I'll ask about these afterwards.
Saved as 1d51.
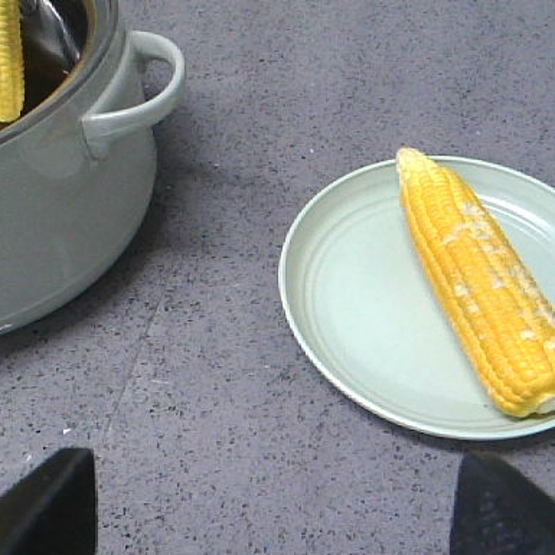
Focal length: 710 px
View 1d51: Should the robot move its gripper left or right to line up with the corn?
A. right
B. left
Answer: A
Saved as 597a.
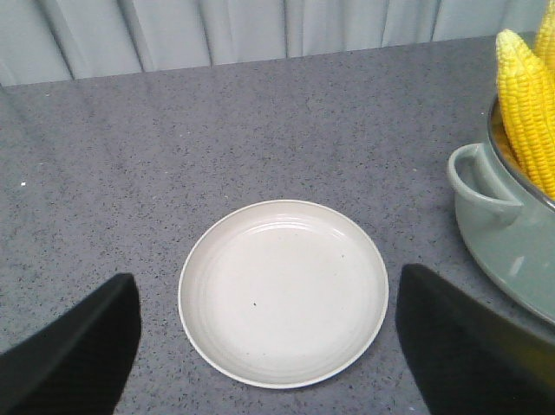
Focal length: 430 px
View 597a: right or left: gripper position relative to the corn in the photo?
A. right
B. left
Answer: B
